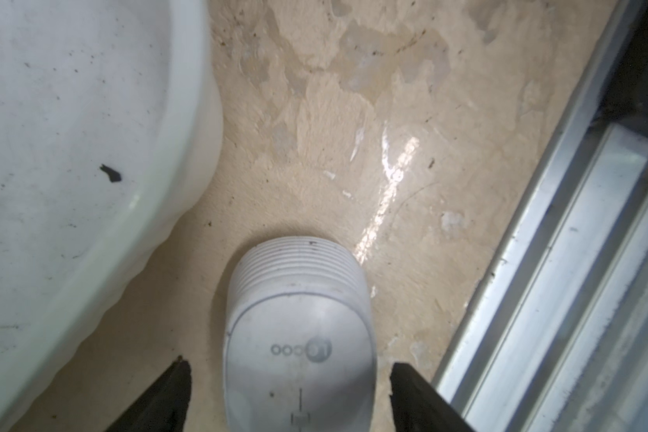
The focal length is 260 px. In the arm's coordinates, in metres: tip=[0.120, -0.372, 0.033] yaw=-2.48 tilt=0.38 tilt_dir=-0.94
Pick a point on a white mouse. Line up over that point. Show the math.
White mouse: pixel (299, 356)
Spot straight below the gripper: (295, 375)
Offset right in the picture ≈ 0.001 m
Offset up in the picture ≈ 0.014 m
Picture right, in the arm's axes = (cos(yaw), sin(yaw)) = (cos(-2.48), sin(-2.48)) = (-0.789, -0.614)
Picture up, in the arm's axes = (-sin(yaw), cos(yaw)) = (0.614, -0.789)
Move = offset right × picture right + offset up × picture up = 0.001 × (-0.789, -0.614) + 0.014 × (0.614, -0.789) = (0.008, -0.012) m
New position = tip + move = (0.120, -0.372) + (0.008, -0.012) = (0.128, -0.384) m
Distance to move = √(0.008² + (-0.012)²) = 0.014 m
Lined up already (within 0.02 m)? 0.014 < 0.02, so yes
